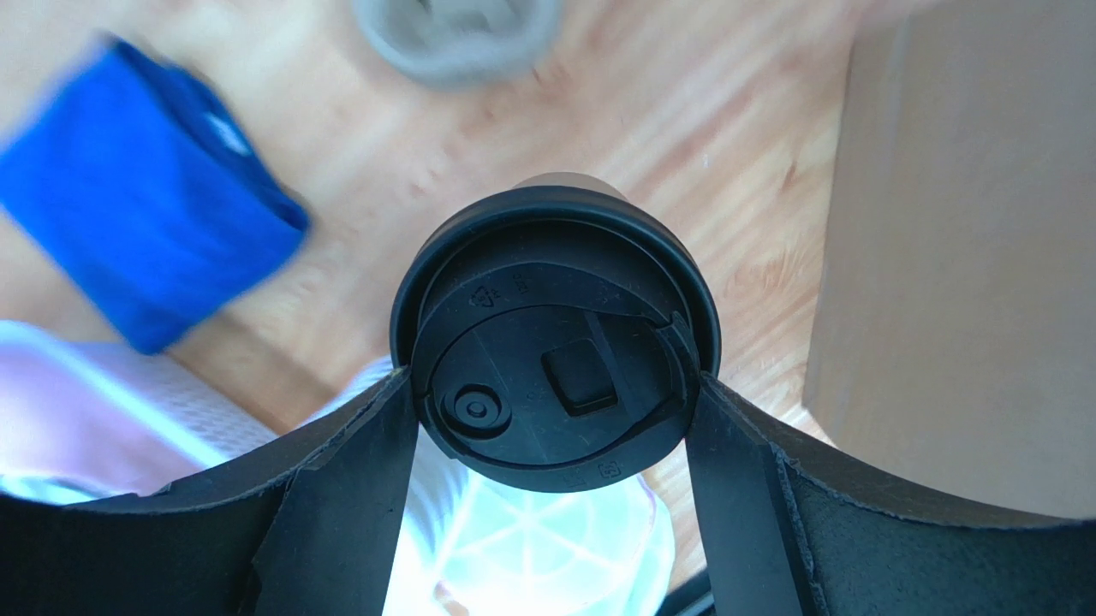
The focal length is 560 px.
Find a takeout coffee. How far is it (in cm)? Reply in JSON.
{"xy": [554, 373], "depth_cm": 13.0}
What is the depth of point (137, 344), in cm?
38.5
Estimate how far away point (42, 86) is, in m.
0.378
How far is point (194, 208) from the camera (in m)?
0.363
